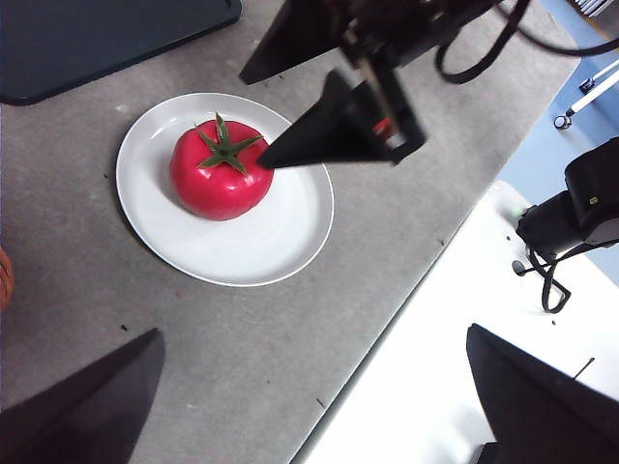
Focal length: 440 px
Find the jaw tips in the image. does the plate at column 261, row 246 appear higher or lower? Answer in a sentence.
In the image, the plate at column 261, row 246 appears higher than the jaw tips.
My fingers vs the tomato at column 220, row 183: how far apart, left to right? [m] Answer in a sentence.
Taken left-right from the claw, the tomato at column 220, row 183 is located 0.074 m to the left.
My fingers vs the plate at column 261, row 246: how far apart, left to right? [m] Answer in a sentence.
Taken left-right from the claw, the plate at column 261, row 246 is located 0.049 m to the left.
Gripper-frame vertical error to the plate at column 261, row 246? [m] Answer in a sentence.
The up/down move of the end effector in its own frame that lines it up with the plate at column 261, row 246 is 0.074 m down.
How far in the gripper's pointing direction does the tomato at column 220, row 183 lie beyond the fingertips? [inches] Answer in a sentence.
Depth-wise, along the approach, the tomato at column 220, row 183 lies in front of the fingers by 8.6 in.
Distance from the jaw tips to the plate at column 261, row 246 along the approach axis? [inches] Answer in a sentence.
The axial distance from the jaws to the plate at column 261, row 246 is 9.7 in.
